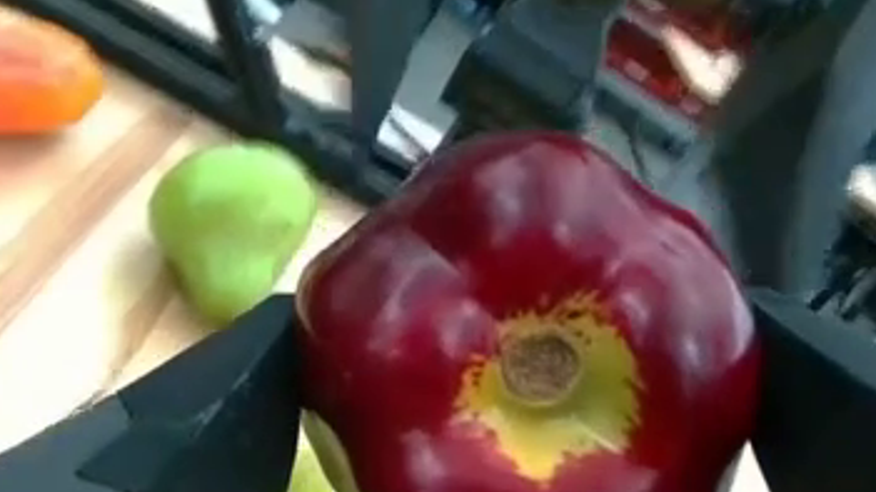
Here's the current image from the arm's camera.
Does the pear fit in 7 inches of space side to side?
Yes.
